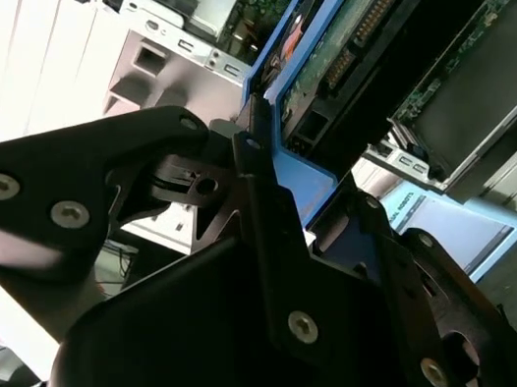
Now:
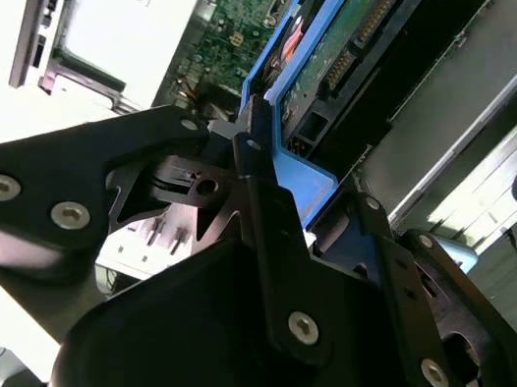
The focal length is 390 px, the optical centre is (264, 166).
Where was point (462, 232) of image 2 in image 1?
[512, 197]
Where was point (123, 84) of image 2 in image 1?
[195, 1]
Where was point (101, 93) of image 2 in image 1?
[173, 10]
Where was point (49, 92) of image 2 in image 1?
[117, 9]
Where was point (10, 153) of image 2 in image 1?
on the gripper
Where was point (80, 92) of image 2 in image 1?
[150, 9]
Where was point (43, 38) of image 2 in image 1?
out of view
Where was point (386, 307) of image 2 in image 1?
on the gripper
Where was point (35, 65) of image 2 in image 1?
out of view
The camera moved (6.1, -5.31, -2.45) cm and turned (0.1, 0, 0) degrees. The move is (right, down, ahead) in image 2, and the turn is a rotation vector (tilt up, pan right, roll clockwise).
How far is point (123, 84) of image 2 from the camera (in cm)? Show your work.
Match in image 1: (195, 1)
Lens distortion: small
Without the rotation = (195, 1) rotated by (-0.1, 0, 0) degrees = (195, 2)
Shift in y = 2 − 84 = -82 px
Pixels from centre = 2 − 166 = -164 px
Depth = (focal length × move down − pixels from centre × move ahead) ÷ shift = (390 × (-5.31) − (-164) × (-2.45)) ÷ (-82) = (-2070.9 − 401.8) ÷ (-82) = -2472.7 ÷ (-82) = 30.2 cm
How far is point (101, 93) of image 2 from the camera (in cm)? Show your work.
Match in image 1: (173, 10)
Lens distortion: small
Without the rotation = (173, 10) rotated by (-0.1, 0, 0) degrees = (173, 11)
Shift in y = 11 − 93 = -82 px
Pixels from centre = 11 − 166 = -155 px
Depth = (focal length × move down − pixels from centre × move ahead) ÷ shift = (390 × (-5.31) − (-155) × (-2.45)) ÷ (-82) = (-2070.9 − 379.75) ÷ (-82) = -2450.65 ÷ (-82) = 29.9 cm
